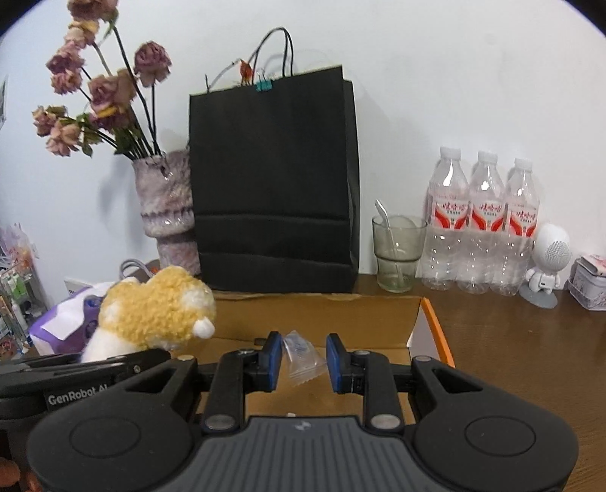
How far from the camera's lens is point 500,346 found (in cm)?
28.7

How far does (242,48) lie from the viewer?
377mm

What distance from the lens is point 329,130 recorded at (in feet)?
1.022

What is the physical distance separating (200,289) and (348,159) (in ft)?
0.787

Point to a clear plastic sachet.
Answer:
[303,358]

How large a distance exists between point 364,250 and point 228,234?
0.230 metres

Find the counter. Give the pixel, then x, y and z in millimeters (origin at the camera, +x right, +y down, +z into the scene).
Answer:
(530,341), at (305, 93, 282)

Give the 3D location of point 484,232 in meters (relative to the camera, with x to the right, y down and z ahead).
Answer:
(0.271, -0.060, 0.359)

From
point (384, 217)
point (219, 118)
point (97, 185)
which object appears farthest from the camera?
point (97, 185)

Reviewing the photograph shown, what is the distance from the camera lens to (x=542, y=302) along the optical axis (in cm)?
34.7

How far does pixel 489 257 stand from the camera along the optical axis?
378mm

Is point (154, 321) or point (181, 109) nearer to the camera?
point (154, 321)

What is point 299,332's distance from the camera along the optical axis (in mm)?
317

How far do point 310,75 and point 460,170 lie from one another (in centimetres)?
25.0

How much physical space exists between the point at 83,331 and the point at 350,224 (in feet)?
1.233

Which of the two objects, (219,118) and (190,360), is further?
(219,118)

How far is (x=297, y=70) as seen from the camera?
0.379 m

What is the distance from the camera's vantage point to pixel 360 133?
404 millimetres

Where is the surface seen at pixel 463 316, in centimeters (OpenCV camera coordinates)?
(22.7, 6.2, 35.4)

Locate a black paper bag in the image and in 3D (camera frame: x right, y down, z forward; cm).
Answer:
(272, 181), at (-4.4, -12.5, 37.0)
